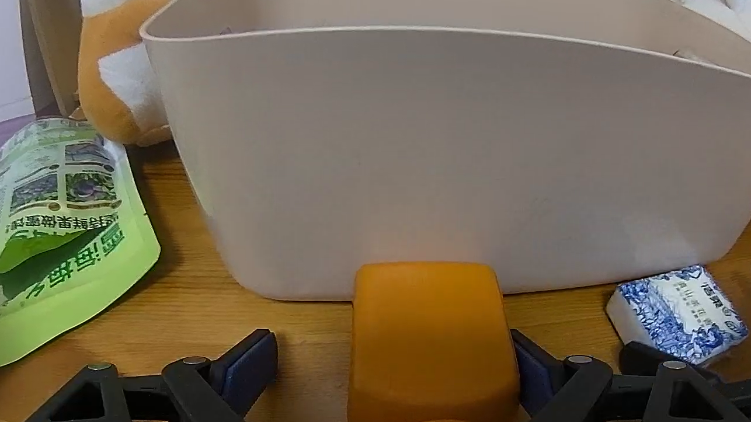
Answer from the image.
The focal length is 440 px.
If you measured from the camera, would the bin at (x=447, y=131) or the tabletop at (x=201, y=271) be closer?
The bin
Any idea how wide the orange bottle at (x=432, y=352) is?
About 1.9 inches
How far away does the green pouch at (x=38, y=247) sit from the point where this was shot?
About 7.0 inches
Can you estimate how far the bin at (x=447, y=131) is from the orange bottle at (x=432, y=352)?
About 2.5 inches
